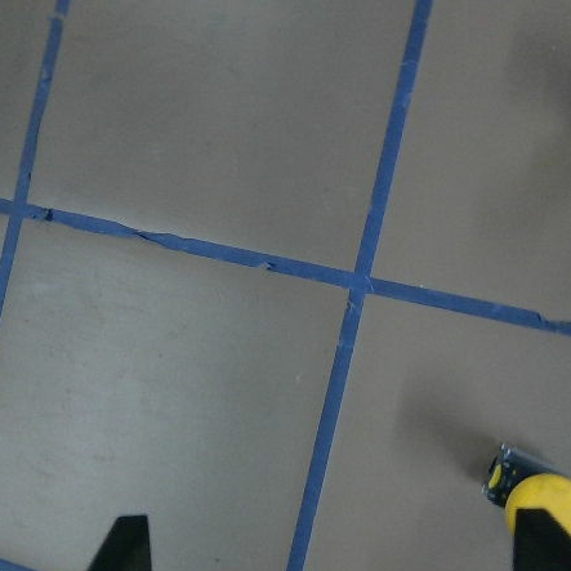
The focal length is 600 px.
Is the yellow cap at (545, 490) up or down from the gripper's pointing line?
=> down
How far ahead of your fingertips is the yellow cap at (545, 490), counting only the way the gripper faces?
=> 0.108 meters
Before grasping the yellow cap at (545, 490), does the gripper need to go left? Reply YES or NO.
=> NO
